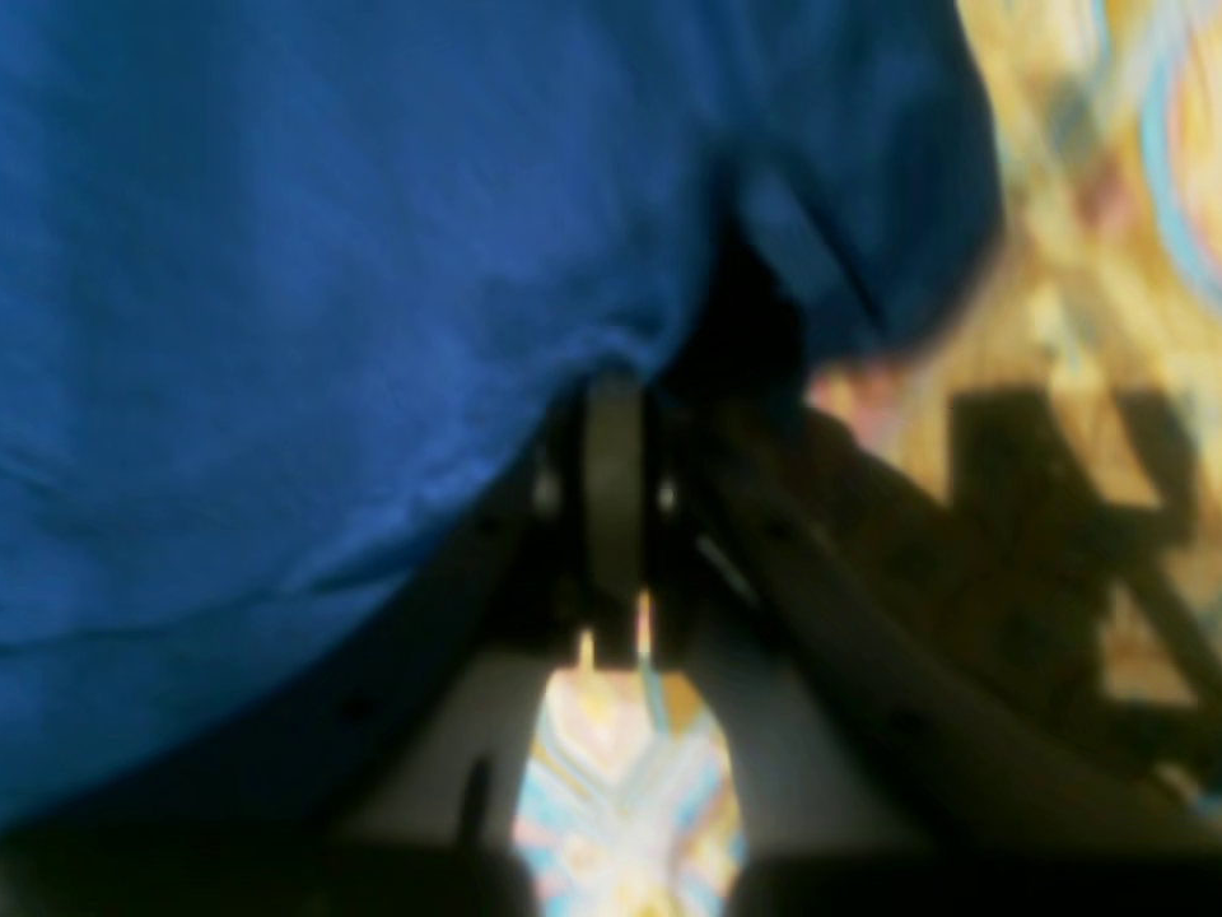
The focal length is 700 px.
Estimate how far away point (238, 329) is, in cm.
20.0
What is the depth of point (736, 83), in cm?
15.7
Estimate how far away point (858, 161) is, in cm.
14.3
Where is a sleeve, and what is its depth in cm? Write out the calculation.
Position in the image: (867, 195)
Opposite edges: (740, 183), (997, 175)
Size in the image = sqrt((997 - 740)**2 + (183 - 175)**2) = 257 px
Actual size ~ 5.4 cm
Depth = focal length * actual size / size in the image = 700 * 5.4 / 257 = 14.7 cm
